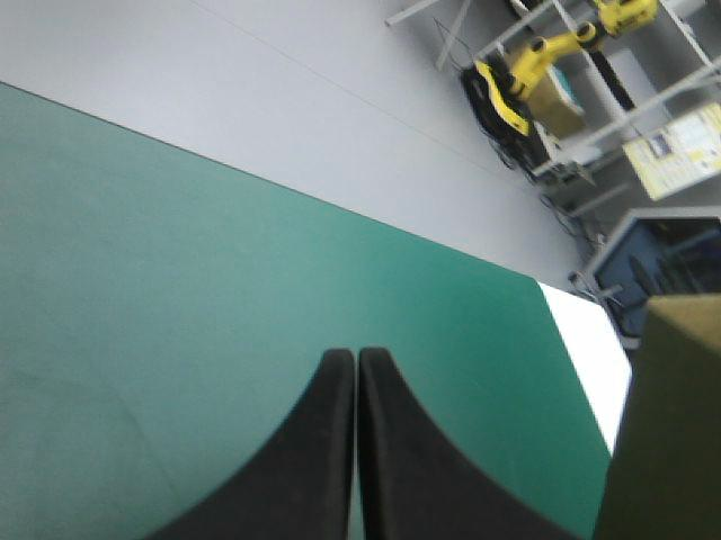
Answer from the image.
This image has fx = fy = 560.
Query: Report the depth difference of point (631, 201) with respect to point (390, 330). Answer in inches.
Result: 136.4 inches behind.
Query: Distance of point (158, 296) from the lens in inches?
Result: The camera is 16.8 inches from point (158, 296).
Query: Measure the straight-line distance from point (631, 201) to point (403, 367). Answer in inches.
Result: Around 158.0 inches.
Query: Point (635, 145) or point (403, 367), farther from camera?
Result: Point (635, 145) is the more distant one.
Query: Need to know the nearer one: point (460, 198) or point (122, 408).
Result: It looks like point (122, 408) is nearer.
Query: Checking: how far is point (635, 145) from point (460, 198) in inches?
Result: They're about 64.1 inches apart.
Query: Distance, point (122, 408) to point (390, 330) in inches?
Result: About 12.9 inches, straight-line.
